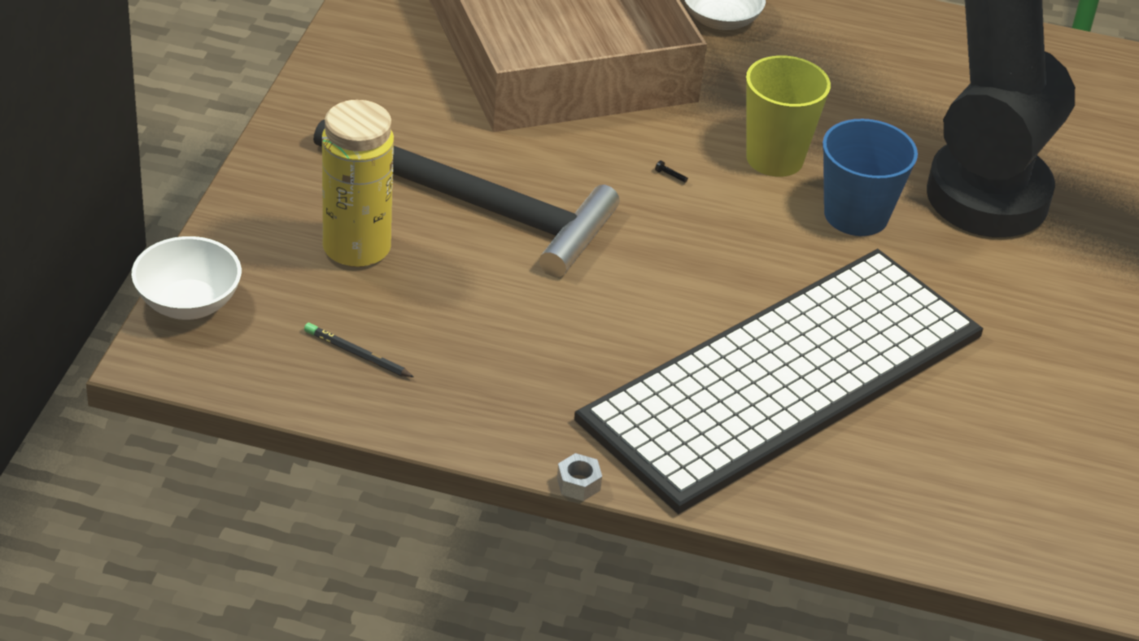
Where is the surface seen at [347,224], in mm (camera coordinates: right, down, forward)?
(-191, -83, 1916)

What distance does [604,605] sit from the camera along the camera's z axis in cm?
249.8

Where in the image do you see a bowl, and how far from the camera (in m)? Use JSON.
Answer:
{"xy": [186, 276], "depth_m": 1.923}

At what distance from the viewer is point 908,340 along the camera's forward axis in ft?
6.275

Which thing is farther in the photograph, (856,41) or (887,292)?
(856,41)

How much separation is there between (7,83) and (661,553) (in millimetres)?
898

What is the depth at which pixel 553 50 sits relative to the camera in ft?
7.258

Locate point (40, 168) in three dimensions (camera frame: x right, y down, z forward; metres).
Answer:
(-0.592, -0.170, 2.484)

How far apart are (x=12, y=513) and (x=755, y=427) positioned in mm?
1072

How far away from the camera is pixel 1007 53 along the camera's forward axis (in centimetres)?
194.9

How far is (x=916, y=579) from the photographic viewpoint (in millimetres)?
1734

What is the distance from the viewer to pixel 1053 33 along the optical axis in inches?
90.66

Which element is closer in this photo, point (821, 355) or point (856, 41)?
point (821, 355)

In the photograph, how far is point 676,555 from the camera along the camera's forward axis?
2562 millimetres

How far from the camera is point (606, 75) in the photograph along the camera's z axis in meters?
2.110

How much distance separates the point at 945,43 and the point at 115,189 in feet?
3.466

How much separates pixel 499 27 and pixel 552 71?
6.70 inches

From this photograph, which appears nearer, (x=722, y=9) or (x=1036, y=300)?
(x=1036, y=300)
